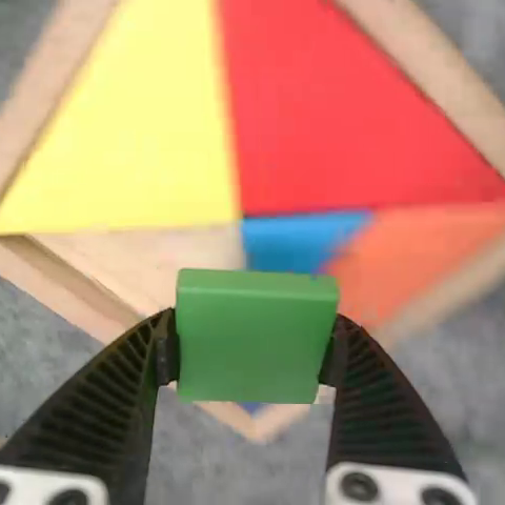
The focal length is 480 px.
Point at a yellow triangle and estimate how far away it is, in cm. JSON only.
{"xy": [132, 153], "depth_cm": 12.0}
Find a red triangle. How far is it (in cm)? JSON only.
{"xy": [337, 132], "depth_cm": 11.5}
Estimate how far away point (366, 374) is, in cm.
10.2
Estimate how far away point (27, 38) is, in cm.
11.8
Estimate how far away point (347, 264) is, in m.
0.13
